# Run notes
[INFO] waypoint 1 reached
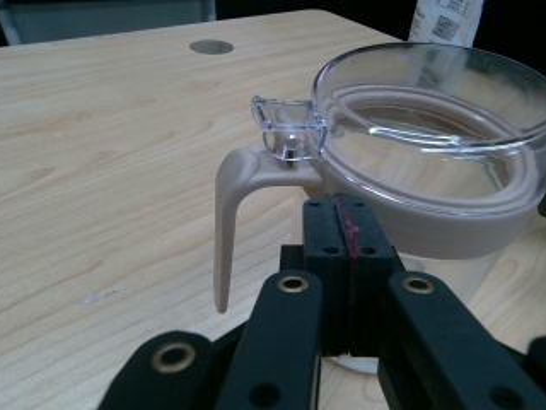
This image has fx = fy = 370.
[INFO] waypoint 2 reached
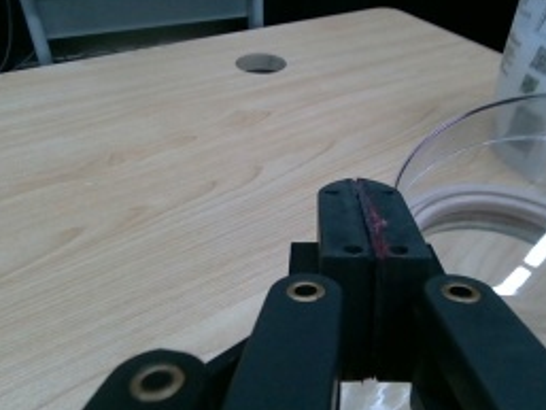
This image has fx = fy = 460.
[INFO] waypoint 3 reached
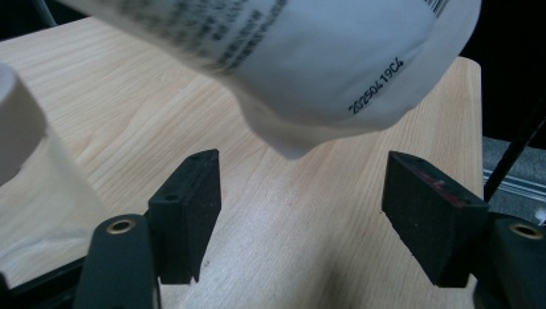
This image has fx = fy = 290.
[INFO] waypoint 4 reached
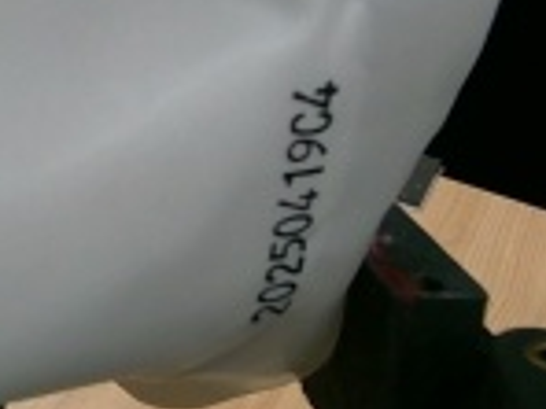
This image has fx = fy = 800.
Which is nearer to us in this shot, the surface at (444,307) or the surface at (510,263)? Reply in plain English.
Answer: The surface at (444,307), it seems.
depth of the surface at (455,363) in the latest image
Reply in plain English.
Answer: Roughly 79 millimeters from the viewpoint.
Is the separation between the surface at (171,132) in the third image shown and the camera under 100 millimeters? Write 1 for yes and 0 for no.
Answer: 0
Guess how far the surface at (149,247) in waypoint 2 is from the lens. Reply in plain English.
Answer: It's roughly 259 millimeters from the lens.
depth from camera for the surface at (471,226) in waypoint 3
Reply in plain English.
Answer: 68 millimeters, roughly.
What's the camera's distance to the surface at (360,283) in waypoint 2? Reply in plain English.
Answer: The depth is 80 millimeters.
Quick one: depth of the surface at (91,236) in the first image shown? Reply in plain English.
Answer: Its depth is about 203 millimeters.
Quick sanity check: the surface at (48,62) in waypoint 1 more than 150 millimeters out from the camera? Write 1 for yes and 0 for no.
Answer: 1
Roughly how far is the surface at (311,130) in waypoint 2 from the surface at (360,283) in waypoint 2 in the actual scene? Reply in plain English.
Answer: Roughly 285 millimeters in a straight line.
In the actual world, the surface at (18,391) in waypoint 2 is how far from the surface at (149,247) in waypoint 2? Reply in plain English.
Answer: Best guess: 90 millimeters.
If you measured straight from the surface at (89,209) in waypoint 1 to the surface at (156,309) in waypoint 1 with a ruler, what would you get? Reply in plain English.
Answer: Approximately 84 millimeters.
